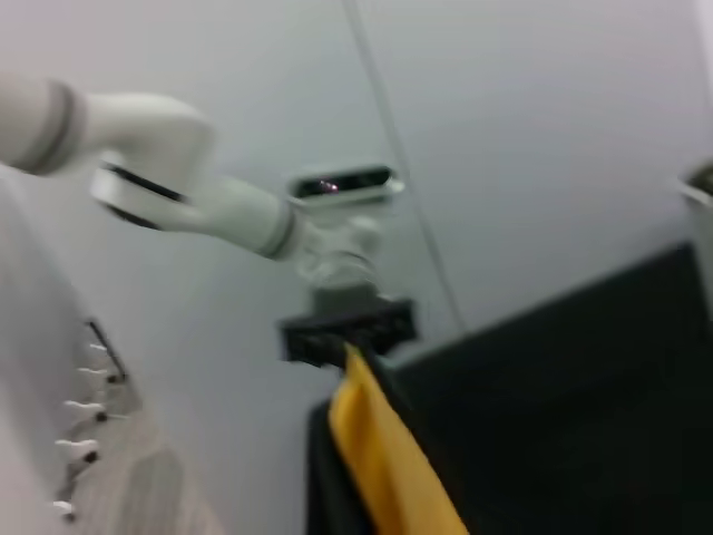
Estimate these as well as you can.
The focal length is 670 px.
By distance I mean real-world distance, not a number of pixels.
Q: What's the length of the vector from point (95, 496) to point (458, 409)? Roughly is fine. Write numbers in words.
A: one hundred seventy-nine centimetres
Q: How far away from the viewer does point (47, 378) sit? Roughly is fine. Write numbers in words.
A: two hundred forty centimetres
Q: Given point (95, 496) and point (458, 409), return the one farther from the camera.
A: point (95, 496)
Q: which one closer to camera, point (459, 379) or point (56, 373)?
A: point (459, 379)
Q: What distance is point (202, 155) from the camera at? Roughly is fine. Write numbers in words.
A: fifty-five centimetres
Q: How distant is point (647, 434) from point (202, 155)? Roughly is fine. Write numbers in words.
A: fifty-one centimetres
